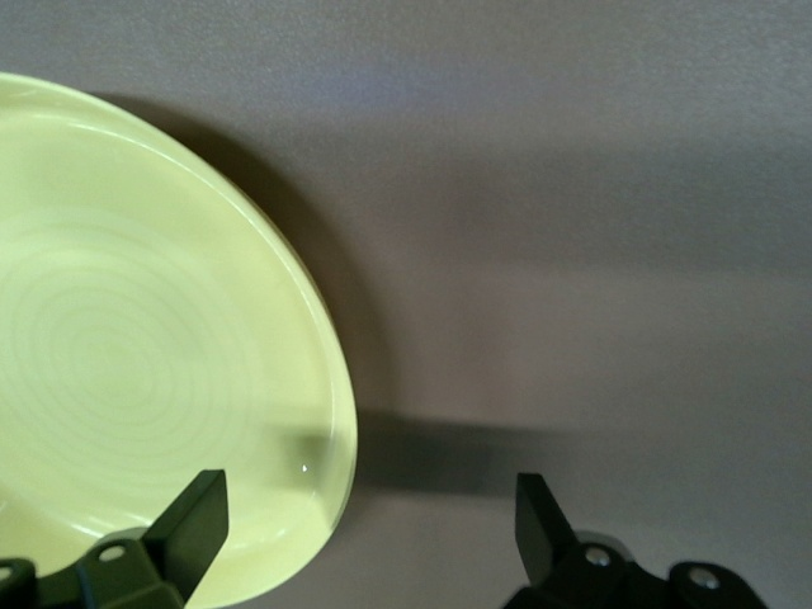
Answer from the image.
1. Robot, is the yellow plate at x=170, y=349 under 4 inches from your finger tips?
Yep.
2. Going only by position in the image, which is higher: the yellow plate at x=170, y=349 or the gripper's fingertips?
The yellow plate at x=170, y=349.
